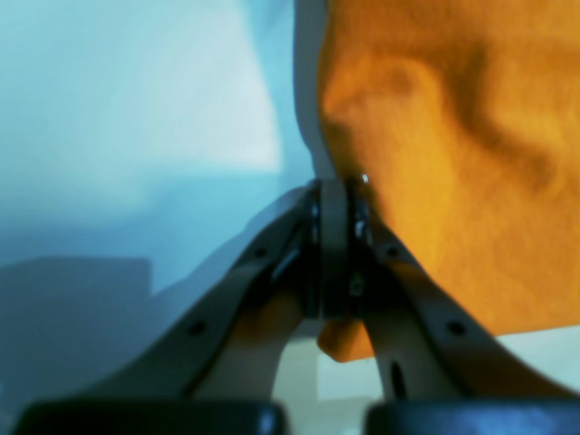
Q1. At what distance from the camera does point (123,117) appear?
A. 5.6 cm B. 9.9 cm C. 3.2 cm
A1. B

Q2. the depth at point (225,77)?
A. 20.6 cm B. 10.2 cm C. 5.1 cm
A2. B

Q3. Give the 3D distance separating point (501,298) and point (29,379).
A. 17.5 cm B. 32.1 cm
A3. A

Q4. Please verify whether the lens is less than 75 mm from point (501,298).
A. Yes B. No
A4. B

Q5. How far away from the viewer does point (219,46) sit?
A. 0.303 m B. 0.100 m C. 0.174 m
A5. B

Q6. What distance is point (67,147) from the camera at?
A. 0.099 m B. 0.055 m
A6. A

